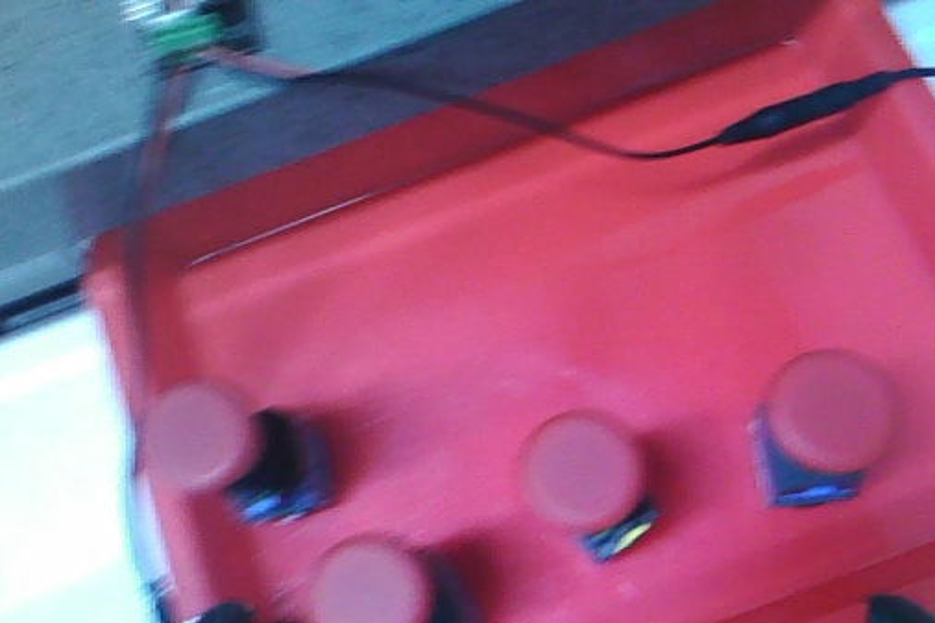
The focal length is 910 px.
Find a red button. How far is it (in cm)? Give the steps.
Pixel: (830, 402)
Opposite edges: (767, 411), (895, 411)
Span in the image = 895 − 767 = 128 px
Actual span ≈ 3.6 cm
Distance from the camera = focal length × actual span / span in the image = 910 × 3.6 / 128 = 25.6 cm
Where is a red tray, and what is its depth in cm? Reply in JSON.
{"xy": [538, 281], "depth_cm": 37.2}
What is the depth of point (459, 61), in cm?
31.4
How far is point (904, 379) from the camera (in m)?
0.346
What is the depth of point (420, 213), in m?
0.384
